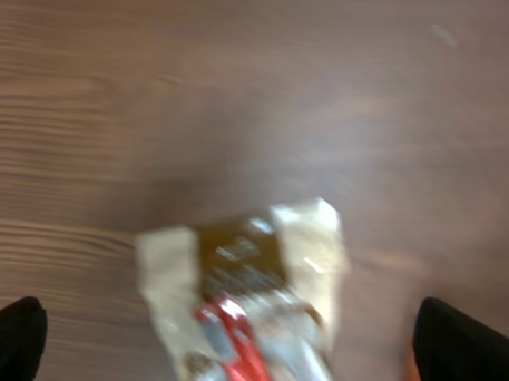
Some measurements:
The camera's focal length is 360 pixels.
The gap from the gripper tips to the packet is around 18 centimeters.
